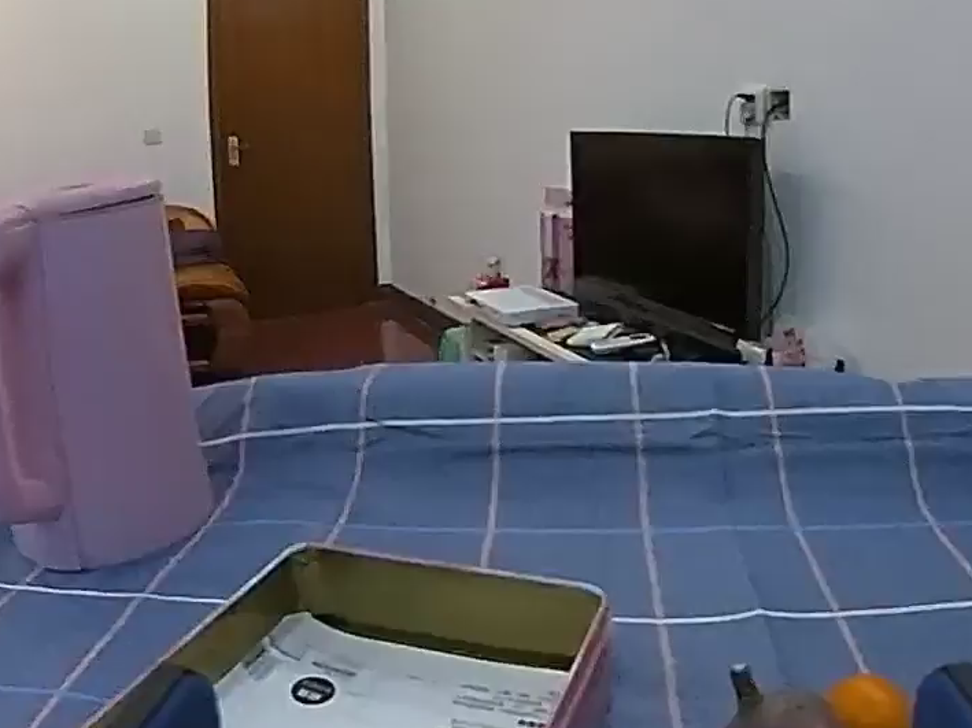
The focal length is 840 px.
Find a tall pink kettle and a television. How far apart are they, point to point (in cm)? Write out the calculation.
Tall pink kettle: pixel (78, 450), depth ≈ 41.2 cm
Television: pixel (665, 209), depth ≈ 196.4 cm
Offset in the image plane ≈ 75.4 cm
Depth offset = 196.4 - 41.2 = 155.2 cm
Distance = √(offset in the image plane² + depth offset²) = √(75.4² + 155.2²) = 172.5 cm
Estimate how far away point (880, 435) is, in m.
0.521
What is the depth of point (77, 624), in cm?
37.3
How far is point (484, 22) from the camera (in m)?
3.011
